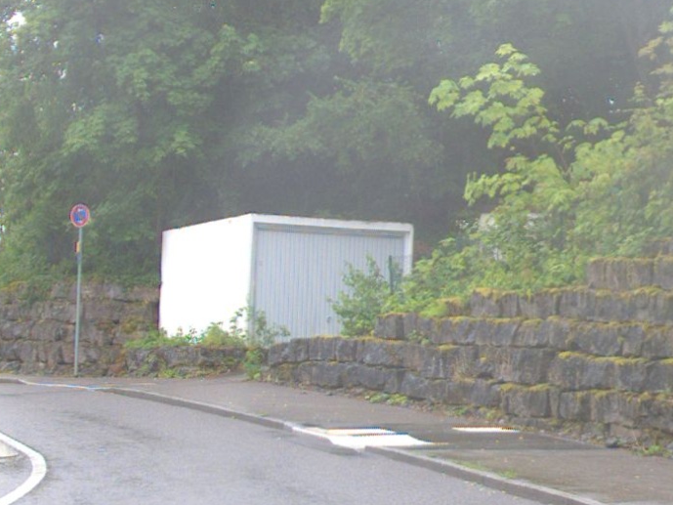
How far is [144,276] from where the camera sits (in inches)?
2549

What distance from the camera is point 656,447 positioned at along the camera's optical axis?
33.6 metres

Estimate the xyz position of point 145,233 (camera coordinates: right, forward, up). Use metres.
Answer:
(-3.62, 63.80, 0.35)

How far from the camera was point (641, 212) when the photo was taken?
38.7 meters

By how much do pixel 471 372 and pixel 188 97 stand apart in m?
27.3

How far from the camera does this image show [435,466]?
31.8 m

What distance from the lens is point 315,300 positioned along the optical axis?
58701 mm

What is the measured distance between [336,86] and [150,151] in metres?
6.19

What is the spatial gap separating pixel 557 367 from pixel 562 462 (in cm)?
734

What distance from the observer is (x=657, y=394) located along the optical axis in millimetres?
34574

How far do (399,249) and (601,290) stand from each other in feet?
70.8

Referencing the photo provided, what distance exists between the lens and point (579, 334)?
37911 mm

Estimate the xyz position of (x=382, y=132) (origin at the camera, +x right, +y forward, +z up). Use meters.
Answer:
(0.85, 62.49, 2.21)

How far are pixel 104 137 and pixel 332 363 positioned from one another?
1443 cm

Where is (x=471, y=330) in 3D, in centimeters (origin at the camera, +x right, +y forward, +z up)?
(173, 4306, -100)

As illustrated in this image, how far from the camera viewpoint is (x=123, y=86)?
70792 millimetres

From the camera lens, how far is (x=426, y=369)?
45.0m

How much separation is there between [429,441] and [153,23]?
1162 inches
